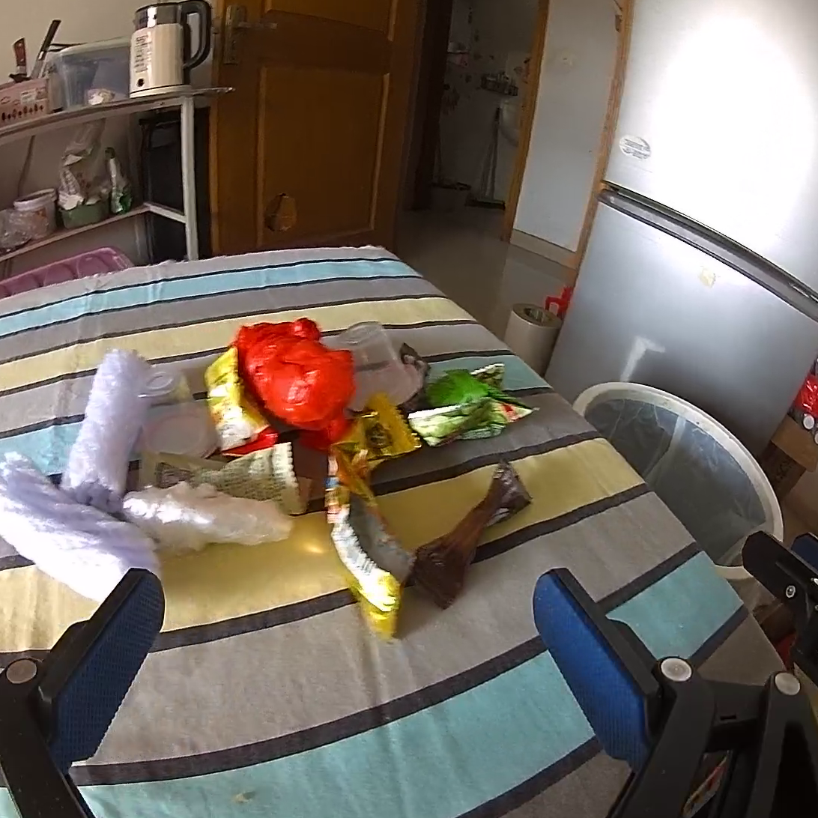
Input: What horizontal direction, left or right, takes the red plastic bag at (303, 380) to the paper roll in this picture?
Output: Right
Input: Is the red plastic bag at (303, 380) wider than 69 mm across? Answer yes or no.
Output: No
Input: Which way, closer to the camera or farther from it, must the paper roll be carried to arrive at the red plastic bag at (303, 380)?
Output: Closer
